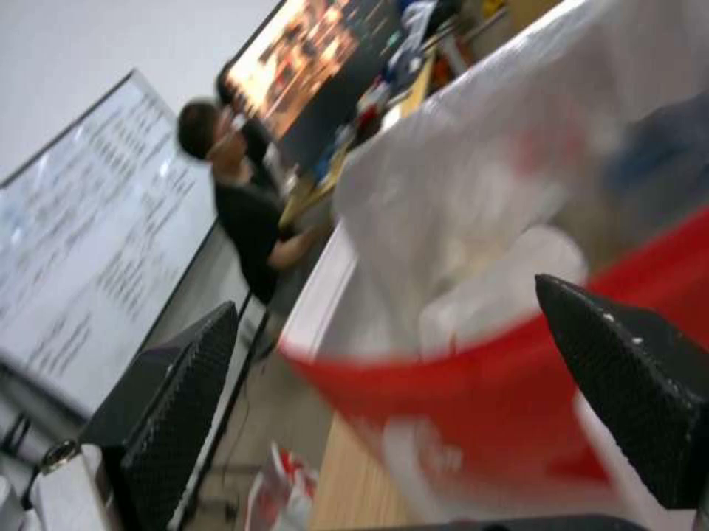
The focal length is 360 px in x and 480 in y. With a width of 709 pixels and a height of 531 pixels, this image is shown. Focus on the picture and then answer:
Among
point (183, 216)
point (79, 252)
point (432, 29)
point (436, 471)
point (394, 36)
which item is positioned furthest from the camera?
point (183, 216)

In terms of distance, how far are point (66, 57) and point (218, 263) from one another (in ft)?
4.251

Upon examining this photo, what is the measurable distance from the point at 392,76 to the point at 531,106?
125.6cm

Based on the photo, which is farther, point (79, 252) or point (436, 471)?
point (79, 252)

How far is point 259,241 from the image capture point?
1634 mm

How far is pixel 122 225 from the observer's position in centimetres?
211.9

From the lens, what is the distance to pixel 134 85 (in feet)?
7.721

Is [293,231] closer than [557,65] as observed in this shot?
No

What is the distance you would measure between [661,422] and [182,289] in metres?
2.717

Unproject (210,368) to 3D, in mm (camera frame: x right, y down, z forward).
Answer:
(-40, 21, 100)

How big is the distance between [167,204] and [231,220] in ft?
3.312

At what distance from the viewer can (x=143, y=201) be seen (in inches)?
88.27

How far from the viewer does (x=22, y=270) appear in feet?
5.719

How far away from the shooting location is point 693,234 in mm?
133

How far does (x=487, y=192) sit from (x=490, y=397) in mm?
204

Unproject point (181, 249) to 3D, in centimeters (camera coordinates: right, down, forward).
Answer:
(-113.2, -9.5, 236.7)

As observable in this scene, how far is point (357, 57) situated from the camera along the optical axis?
4.336 feet

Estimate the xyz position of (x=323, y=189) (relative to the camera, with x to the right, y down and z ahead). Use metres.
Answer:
(-0.122, -0.244, 1.473)

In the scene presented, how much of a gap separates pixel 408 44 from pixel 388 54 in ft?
0.499

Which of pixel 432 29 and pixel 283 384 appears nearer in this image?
pixel 432 29

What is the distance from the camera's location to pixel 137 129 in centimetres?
231.6

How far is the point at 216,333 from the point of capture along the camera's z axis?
10.4 centimetres

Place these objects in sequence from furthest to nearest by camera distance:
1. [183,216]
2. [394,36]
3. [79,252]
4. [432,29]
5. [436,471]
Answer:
[183,216], [79,252], [432,29], [394,36], [436,471]
